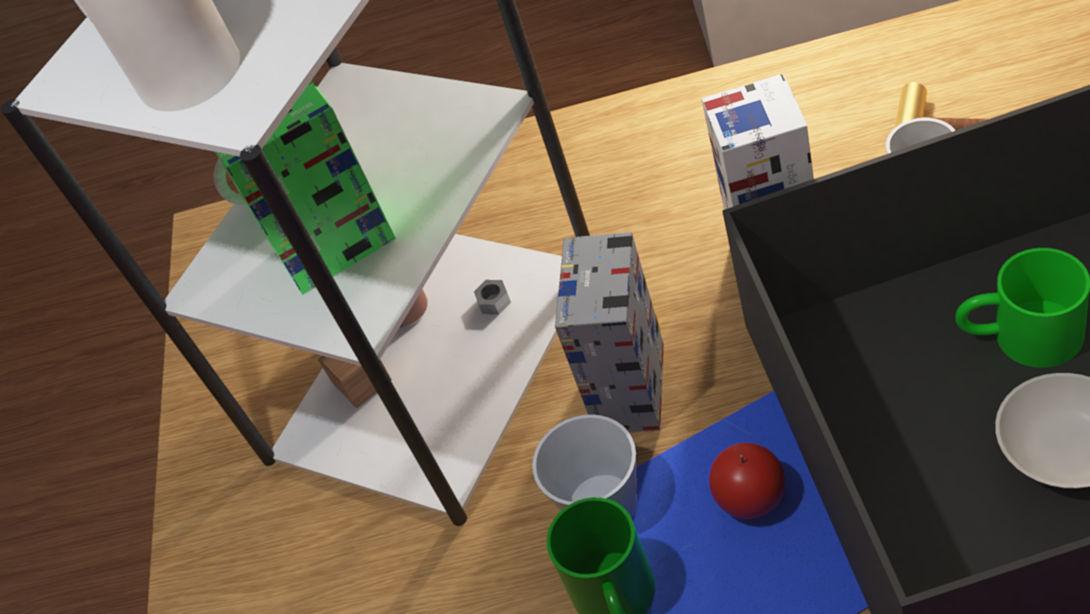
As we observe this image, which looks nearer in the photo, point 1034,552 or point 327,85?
point 1034,552

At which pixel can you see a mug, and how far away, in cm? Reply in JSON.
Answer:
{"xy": [1038, 293], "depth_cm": 125.5}

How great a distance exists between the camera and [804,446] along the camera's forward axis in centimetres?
118.5

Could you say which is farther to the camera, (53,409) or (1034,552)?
(53,409)

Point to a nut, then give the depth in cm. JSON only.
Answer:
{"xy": [494, 303], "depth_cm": 139.5}

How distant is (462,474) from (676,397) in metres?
0.21

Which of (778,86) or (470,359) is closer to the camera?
(778,86)

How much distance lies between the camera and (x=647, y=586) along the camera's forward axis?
1.15m

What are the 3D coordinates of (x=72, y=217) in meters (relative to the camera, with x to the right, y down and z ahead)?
(-1.028, -0.196, 2.991)

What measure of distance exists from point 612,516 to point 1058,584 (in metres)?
0.36

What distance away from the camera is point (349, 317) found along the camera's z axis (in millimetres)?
1033

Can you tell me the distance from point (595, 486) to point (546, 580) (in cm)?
9.9

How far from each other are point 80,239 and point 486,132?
195.9 centimetres

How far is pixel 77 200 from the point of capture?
106.7 cm

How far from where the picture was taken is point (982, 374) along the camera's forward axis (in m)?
1.23

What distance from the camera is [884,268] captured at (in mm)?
1306

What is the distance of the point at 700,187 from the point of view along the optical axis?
1.46 m

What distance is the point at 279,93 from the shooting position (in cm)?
93.3

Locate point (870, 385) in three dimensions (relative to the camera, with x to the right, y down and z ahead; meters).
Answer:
(0.297, 0.071, 1.255)
